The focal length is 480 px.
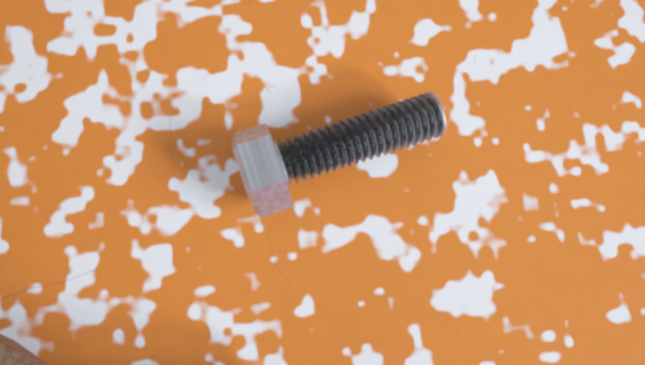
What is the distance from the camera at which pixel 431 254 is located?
10.3 centimetres

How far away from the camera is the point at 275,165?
89 mm

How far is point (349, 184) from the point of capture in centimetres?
10.5

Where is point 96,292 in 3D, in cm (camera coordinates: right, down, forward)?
(-4.6, 2.3, 9.9)

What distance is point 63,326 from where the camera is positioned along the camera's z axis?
9.7cm

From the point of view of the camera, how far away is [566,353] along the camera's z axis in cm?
10.2

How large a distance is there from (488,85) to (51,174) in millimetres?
98

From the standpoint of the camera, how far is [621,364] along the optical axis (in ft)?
0.334

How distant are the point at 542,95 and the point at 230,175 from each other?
73mm

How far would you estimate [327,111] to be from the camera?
0.351 ft

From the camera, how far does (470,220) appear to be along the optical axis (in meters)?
0.105

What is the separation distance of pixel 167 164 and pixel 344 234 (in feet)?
0.134

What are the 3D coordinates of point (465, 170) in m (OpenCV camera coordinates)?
(0.032, -0.003, 0.107)
